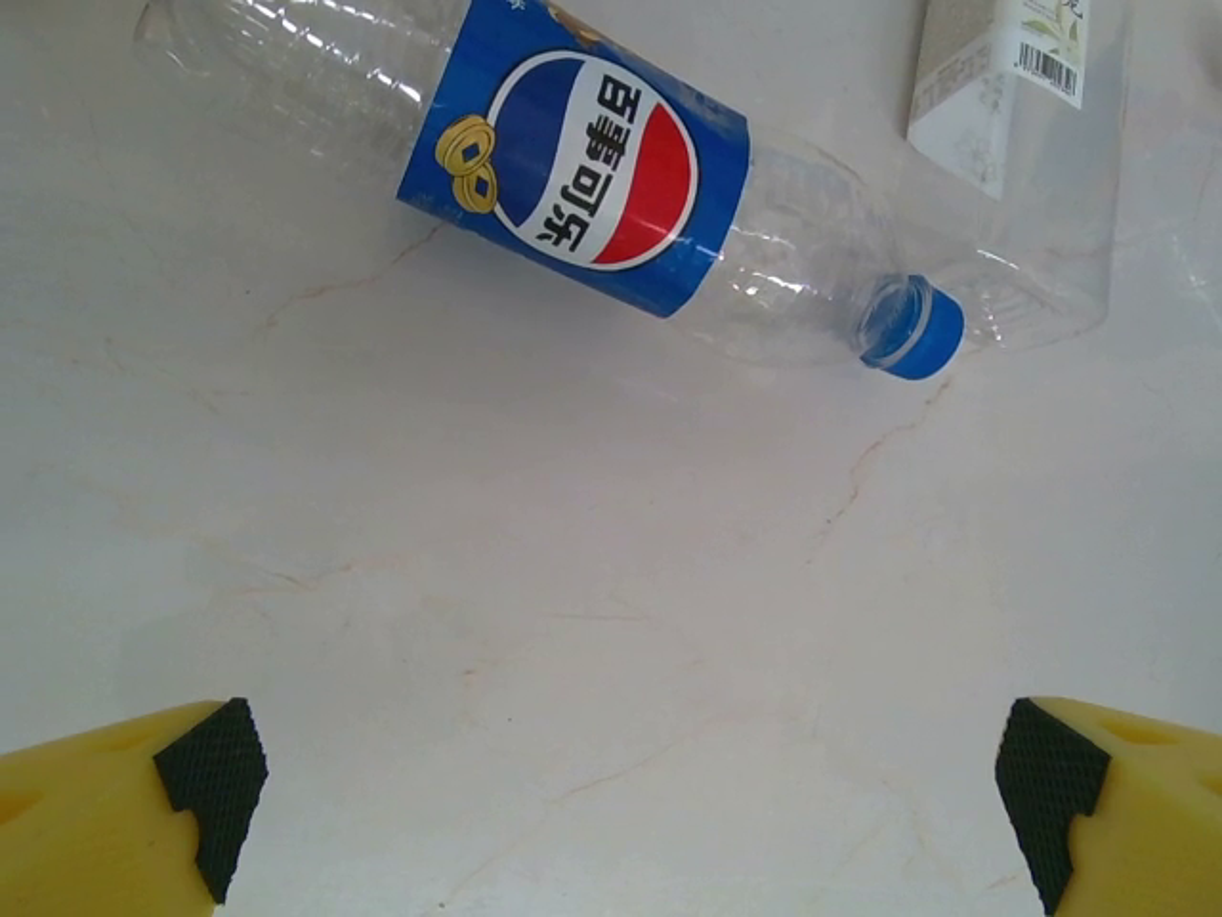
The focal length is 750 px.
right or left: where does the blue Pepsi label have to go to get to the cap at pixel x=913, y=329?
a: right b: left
a: right
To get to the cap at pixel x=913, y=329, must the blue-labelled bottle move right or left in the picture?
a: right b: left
a: right
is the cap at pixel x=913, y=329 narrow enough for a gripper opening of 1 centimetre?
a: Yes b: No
b: No
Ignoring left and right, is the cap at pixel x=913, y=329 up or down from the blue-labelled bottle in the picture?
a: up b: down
b: down
